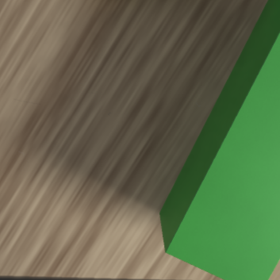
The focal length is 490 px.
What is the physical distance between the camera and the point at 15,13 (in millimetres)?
313

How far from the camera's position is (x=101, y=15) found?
0.313m

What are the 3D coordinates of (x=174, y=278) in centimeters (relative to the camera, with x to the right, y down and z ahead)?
(2.4, 9.7, 34.1)

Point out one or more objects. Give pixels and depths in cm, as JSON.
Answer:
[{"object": "block", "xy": [275, 132], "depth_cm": 25.3}]

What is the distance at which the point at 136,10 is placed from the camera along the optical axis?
0.313 meters

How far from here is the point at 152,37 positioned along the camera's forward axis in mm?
315

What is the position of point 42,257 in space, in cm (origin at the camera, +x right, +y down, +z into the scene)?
(-6.7, 8.1, 33.8)

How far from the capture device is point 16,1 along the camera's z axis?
311mm

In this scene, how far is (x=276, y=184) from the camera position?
0.845ft

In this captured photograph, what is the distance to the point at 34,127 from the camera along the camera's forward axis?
0.324 metres

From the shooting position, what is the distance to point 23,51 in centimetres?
31.6
